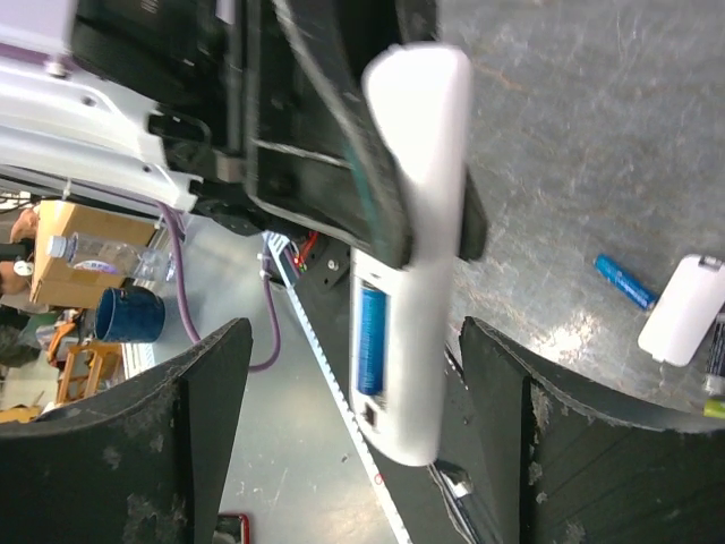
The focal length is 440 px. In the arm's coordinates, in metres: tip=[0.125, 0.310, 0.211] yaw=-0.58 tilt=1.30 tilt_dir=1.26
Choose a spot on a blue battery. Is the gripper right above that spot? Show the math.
Blue battery: pixel (372, 340)
Spot straight below the gripper: (372, 330)
Offset right in the image: about -0.002 m
Offset up in the image: about -0.004 m
Image right, in the arm's axes = (cos(yaw), sin(yaw)) = (cos(-0.58), sin(-0.58)) = (0.836, -0.548)
Image up, in the arm's axes = (-sin(yaw), cos(yaw)) = (0.548, 0.836)
Move = offset right * image right + offset up * image up = -0.002 * (0.836, -0.548) + (-0.004) * (0.548, 0.836) = (-0.004, -0.002) m
Target = tip + move = (0.125, 0.310) + (-0.004, -0.002) = (0.121, 0.308) m
Length of the move = sqrt((-0.004)^2 + (-0.002)^2) = 0.004 m
Lined up (within 0.02 m)? 0.004 < 0.02, so yes
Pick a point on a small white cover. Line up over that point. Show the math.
Small white cover: pixel (680, 308)
Spot straight below the gripper: (372, 330)
Offset right in the image: about 0.065 m
Offset up in the image: about 0.025 m
Image right, in the arm's axes = (cos(yaw), sin(yaw)) = (cos(-0.58), sin(-0.58)) = (0.836, -0.548)
Image up, in the arm's axes = (-sin(yaw), cos(yaw)) = (0.548, 0.836)
Move = offset right * image right + offset up * image up = 0.065 * (0.836, -0.548) + 0.025 * (0.548, 0.836) = (0.068, -0.015) m
Target = tip + move = (0.125, 0.310) + (0.068, -0.015) = (0.193, 0.295) m
Length of the move = sqrt(0.068^2 + (-0.015)^2) = 0.070 m
Lined up before moving (within 0.02 m)? 0.070 >= 0.02, so no
